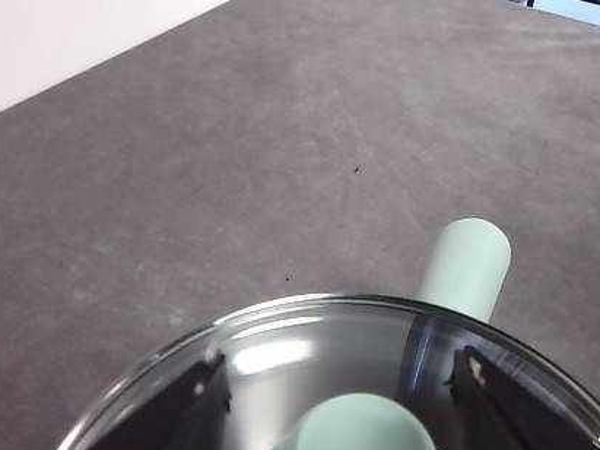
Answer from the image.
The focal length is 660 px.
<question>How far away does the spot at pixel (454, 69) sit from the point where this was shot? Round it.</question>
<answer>61 centimetres.</answer>
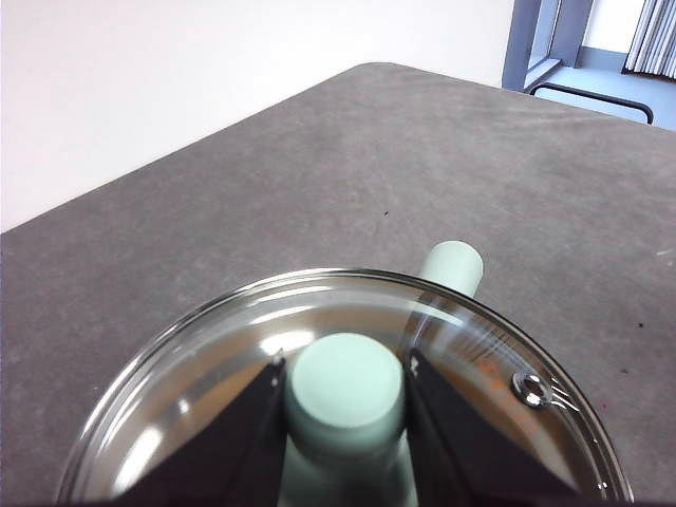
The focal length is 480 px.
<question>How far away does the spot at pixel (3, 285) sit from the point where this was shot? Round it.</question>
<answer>42 centimetres.</answer>
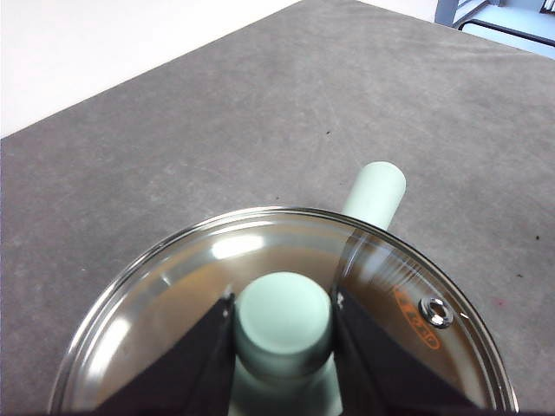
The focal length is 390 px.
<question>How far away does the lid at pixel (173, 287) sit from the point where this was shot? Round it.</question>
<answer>17 centimetres.</answer>
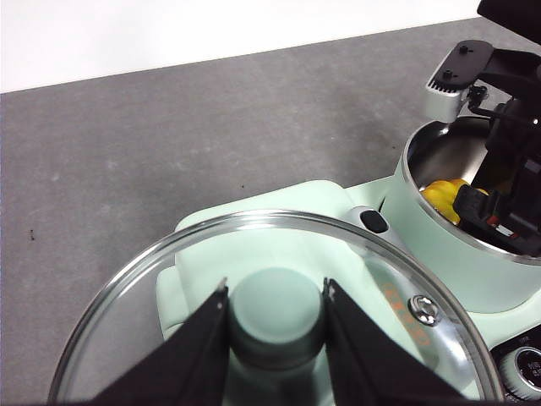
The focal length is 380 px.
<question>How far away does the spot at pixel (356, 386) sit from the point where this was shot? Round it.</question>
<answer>8 centimetres.</answer>
